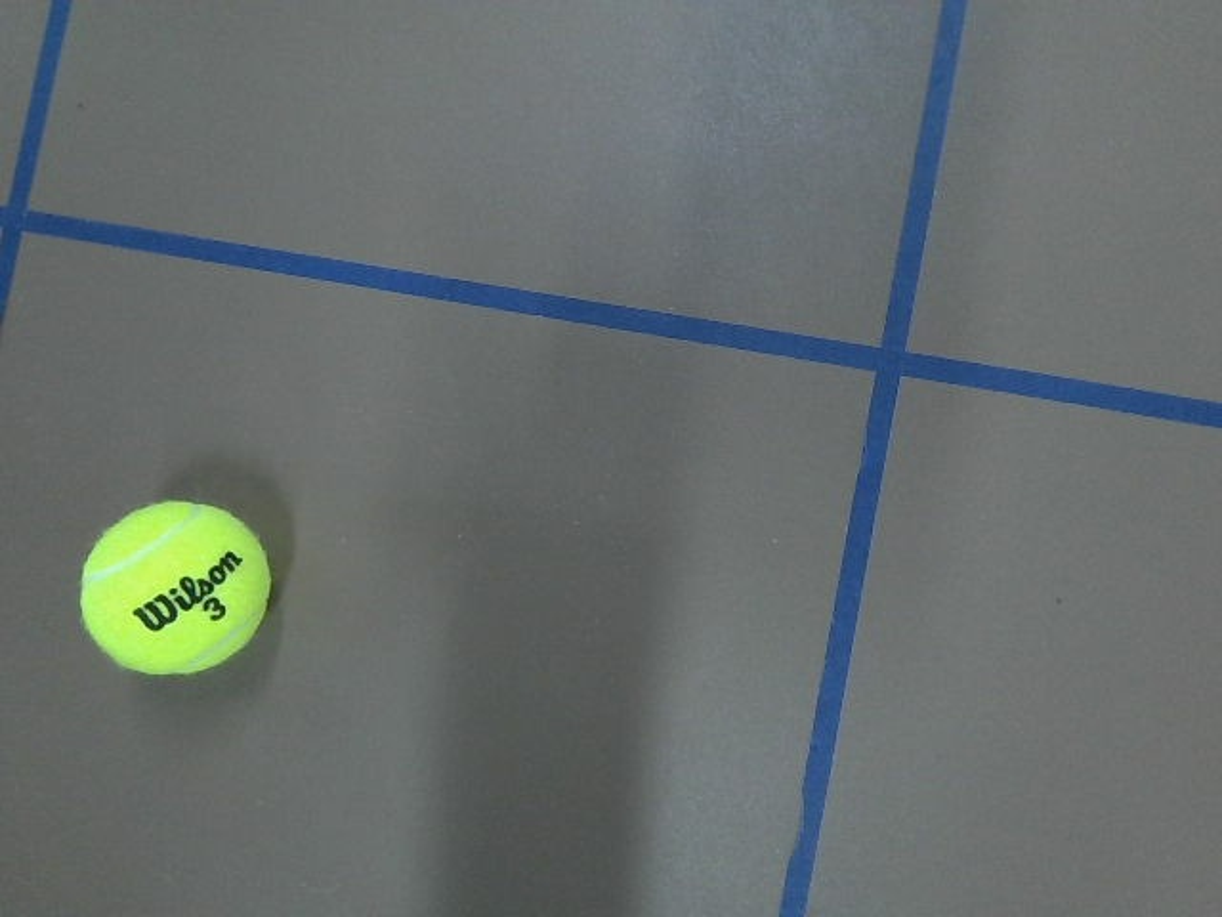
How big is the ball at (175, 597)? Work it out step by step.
Real size ≈ 6.6 cm
Edges: (175, 501), (175, 673)
Size in the image = 673 − 501 = 172 px
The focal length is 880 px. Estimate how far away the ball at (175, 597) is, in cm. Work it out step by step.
Depth = focal length × real size / size in the image = 880 × 6.6 / 172 = 33.8 cm
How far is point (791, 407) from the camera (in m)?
0.37
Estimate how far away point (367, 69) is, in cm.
39.5
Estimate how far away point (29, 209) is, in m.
0.41
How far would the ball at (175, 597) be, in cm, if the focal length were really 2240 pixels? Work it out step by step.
Depth = focal length × real size / size in the image = 2240 × 6.6 / 172 = 86.0 cm
